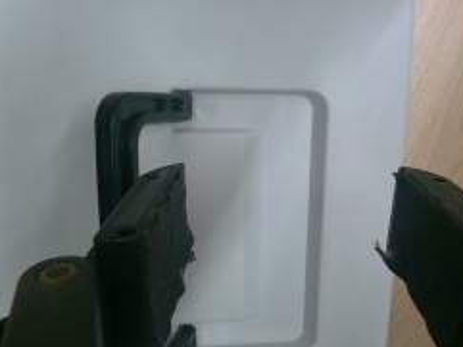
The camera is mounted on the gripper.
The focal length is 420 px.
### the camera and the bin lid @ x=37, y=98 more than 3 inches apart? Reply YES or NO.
YES

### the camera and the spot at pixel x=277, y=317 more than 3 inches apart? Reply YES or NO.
YES

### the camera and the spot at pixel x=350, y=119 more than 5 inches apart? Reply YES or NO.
YES

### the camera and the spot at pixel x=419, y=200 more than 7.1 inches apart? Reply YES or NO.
NO

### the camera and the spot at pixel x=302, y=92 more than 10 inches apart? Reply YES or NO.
NO

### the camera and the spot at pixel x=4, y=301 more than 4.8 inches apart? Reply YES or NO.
YES

